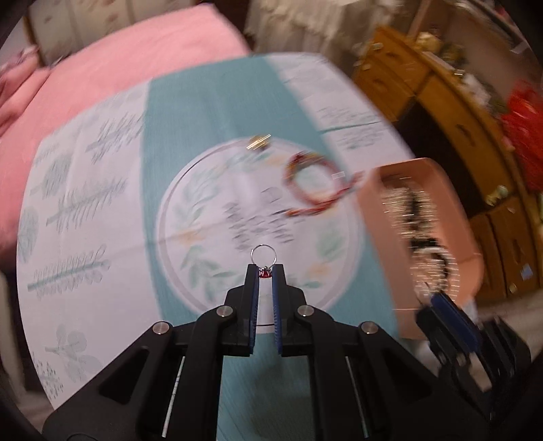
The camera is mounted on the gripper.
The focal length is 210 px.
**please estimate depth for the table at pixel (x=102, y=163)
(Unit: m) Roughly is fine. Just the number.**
0.21

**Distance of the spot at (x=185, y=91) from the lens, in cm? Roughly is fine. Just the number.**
27

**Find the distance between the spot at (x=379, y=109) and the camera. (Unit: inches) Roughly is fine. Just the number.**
30

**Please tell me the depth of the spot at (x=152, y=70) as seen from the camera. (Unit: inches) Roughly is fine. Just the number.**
20

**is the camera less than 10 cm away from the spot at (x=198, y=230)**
no

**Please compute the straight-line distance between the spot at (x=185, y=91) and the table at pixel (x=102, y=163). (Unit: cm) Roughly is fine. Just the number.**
16

